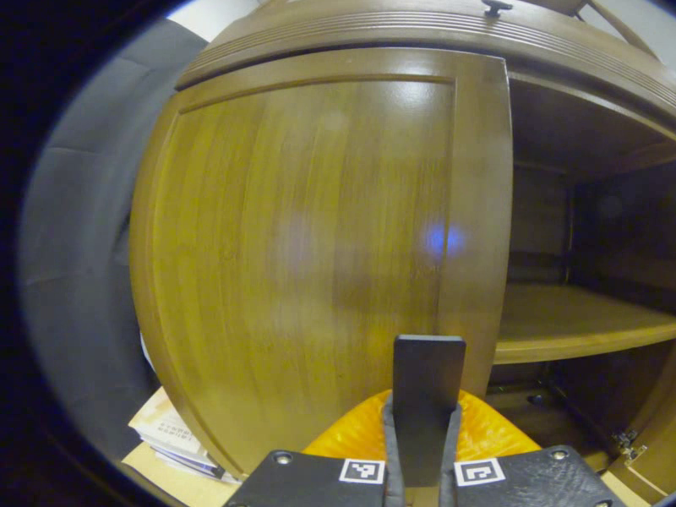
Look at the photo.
Can you tell how far the point at (340, 79) is from the camera?
1: 14.2 centimeters
2: 48.5 centimeters
3: 21.4 centimeters
4: 32.2 centimeters

1: 14.2 centimeters

What depth would a depth sensor at the camera report for the point at (390, 258)?
1: 13.9 centimeters
2: 3.7 centimeters
3: 7.1 centimeters
4: 27.0 centimeters

1: 13.9 centimeters

farther from camera: the point at (453, 302) or the point at (263, 171)?
1: the point at (263, 171)
2: the point at (453, 302)

1: the point at (263, 171)

